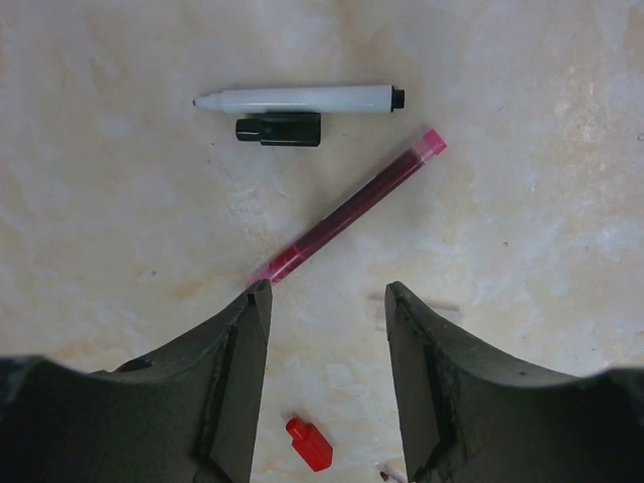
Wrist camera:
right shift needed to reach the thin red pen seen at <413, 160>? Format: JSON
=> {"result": true}
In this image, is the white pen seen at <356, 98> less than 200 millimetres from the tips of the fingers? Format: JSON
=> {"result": true}
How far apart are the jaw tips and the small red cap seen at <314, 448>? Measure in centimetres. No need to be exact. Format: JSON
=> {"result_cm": 12}
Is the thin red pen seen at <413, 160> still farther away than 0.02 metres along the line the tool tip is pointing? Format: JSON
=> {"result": true}
